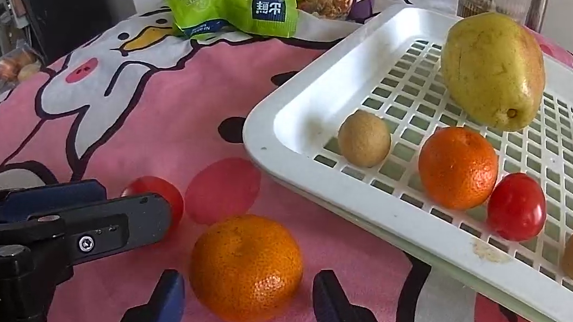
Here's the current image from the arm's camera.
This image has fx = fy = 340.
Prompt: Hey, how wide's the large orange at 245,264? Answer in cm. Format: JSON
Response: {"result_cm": 3.9}

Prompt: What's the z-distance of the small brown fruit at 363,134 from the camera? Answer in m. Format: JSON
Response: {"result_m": 0.138}

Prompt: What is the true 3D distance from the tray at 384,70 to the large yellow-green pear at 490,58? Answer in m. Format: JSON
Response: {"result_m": 0.088}

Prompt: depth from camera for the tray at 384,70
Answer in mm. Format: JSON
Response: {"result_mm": 211}

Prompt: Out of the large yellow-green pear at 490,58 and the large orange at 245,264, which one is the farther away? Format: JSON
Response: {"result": "large yellow-green pear"}

